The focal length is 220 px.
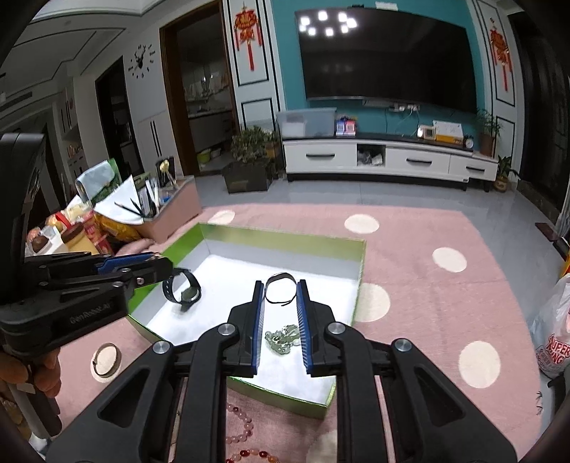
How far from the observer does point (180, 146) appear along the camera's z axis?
2.388m

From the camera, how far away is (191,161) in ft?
8.651

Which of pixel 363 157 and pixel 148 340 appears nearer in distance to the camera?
pixel 148 340

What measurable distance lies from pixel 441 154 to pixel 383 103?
67.9cm

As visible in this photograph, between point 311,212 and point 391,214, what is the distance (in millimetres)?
182

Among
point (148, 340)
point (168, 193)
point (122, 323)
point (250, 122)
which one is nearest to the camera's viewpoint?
point (148, 340)

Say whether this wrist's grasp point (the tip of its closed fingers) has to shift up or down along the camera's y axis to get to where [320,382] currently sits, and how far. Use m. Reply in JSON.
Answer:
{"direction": "down", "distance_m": 0.121}

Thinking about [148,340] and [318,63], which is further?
[318,63]

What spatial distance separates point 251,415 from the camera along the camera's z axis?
161 mm

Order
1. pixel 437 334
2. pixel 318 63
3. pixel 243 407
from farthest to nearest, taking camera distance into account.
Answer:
pixel 318 63 > pixel 437 334 > pixel 243 407

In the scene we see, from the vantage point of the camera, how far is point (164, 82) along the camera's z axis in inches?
75.10

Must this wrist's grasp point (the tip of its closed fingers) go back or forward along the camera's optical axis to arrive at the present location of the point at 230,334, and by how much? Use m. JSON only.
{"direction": "back", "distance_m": 0.060}

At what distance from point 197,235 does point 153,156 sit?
9.564 feet

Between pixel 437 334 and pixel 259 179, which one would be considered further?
pixel 259 179

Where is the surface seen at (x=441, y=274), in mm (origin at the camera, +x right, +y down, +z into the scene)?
(256, 69, 279)

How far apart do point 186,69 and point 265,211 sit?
13.654 ft

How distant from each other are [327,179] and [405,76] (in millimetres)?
1237

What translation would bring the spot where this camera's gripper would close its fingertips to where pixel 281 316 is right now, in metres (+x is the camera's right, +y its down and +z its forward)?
(-0.002, 0.075, 0.141)

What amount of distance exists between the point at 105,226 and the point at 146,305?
0.276m

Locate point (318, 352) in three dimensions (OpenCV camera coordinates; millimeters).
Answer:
(12, 41, 65)

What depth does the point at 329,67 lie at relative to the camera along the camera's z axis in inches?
58.51

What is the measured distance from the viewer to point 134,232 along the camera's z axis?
46.3 centimetres

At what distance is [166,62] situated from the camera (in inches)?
69.41

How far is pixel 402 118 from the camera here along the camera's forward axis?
1579 millimetres

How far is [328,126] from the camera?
5.229 ft

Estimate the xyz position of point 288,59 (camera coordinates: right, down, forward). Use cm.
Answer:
(6.2, -156.9, 155.2)

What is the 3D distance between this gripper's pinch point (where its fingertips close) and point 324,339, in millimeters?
59
